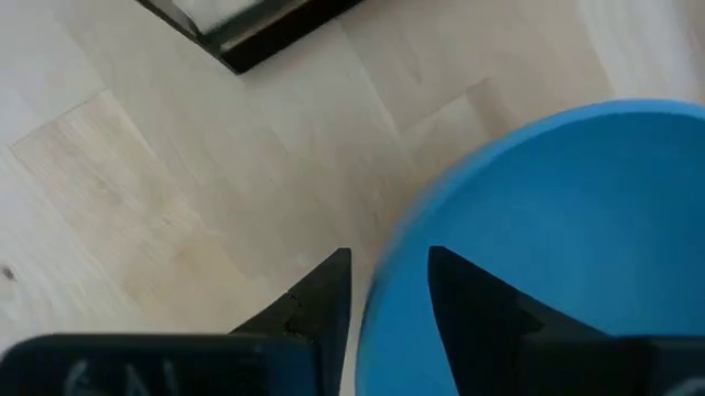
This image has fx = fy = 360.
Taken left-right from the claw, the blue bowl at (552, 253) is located seven centimetres right.
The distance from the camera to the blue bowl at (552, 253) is fifteen centimetres.
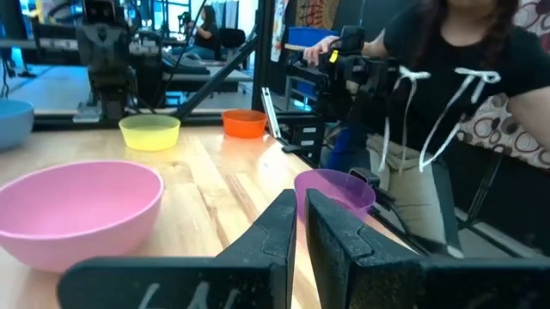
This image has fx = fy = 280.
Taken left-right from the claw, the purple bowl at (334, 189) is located eight centimetres right.
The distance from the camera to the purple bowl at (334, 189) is forty-five centimetres.
